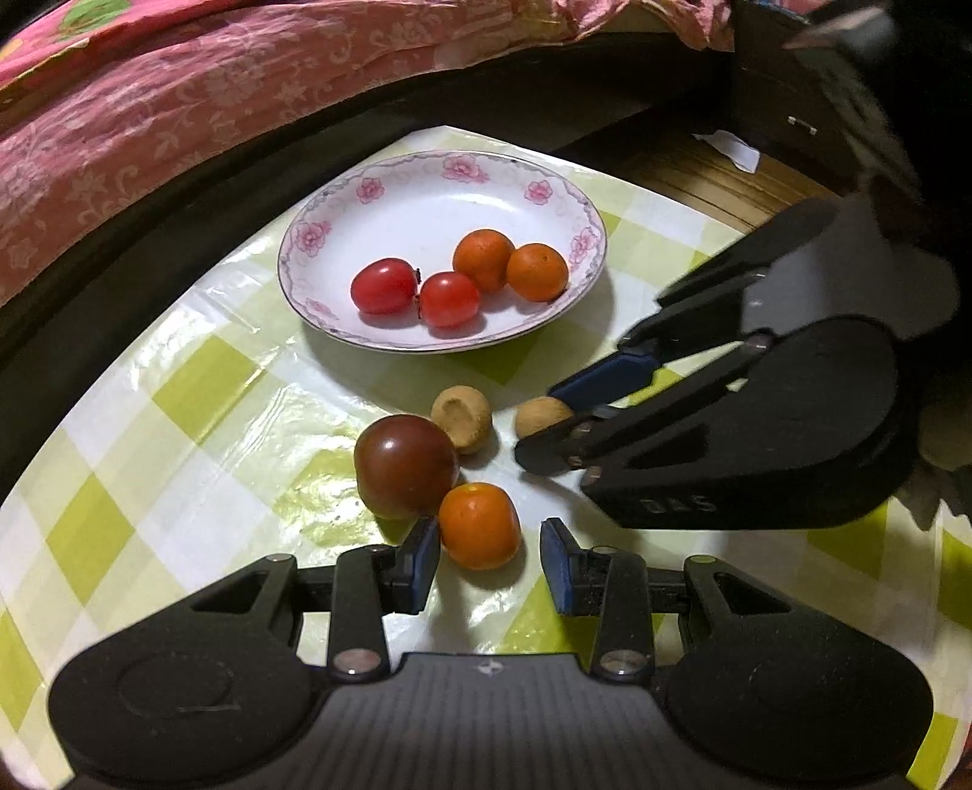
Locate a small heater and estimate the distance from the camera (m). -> I don't see a small heater.
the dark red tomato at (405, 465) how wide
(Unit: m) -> 0.039m
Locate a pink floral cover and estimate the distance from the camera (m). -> (181, 109), 0.186m
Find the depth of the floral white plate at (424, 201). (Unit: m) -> 0.279m
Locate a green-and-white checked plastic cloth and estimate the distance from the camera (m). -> (201, 389), 0.212m
